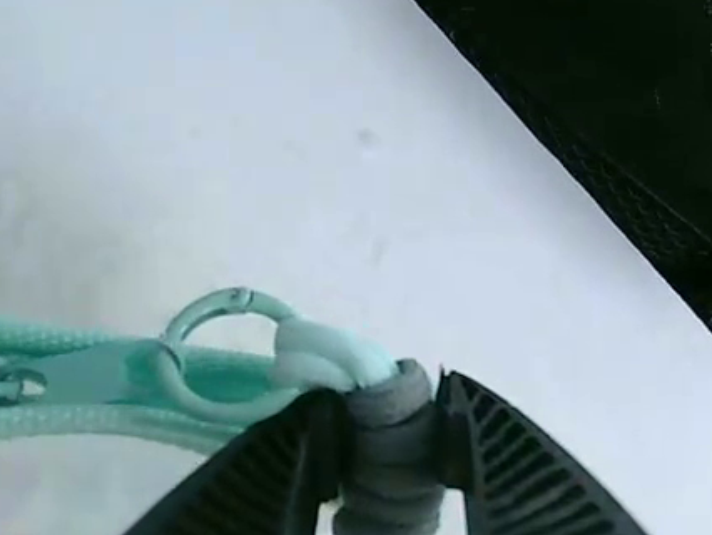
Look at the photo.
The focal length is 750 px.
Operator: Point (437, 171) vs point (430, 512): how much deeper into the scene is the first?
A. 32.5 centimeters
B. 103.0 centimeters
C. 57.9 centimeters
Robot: A
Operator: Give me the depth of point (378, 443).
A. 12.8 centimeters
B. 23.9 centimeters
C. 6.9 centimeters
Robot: A
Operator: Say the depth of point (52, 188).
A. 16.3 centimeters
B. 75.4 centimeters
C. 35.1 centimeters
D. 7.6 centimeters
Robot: C
